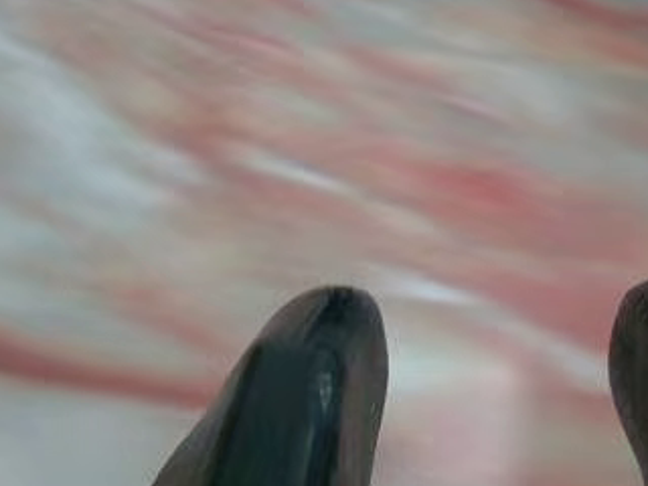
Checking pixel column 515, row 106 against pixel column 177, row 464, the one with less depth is pixel column 177, row 464.
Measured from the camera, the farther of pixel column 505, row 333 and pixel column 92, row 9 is pixel column 92, row 9.
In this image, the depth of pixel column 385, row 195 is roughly 26 centimetres.
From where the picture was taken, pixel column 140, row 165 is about 24 centimetres away.
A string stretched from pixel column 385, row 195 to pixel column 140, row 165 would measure 7 centimetres.
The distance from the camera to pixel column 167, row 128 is 25 centimetres.
